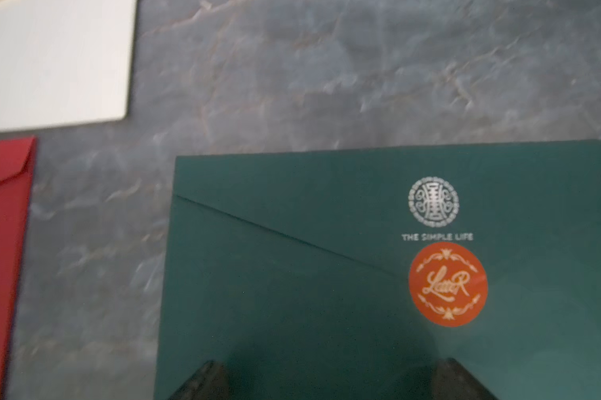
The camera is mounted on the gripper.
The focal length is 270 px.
1. Suppose the frame gets spun around a half turn. Would the dark green envelope at (279, 289) then be to the right or left of the white envelope at (32, 63)? Return JSON.
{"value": "left"}
2. Moving from the dark green envelope at (279, 289) to the white envelope at (32, 63), does the horizontal pixel coordinate increase? Return JSON.
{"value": "no"}
3. In top-left-origin pixel coordinates, is the y of the white envelope at (32, 63) minus the y of the dark green envelope at (279, 289) negative or positive? Return JSON.
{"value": "negative"}
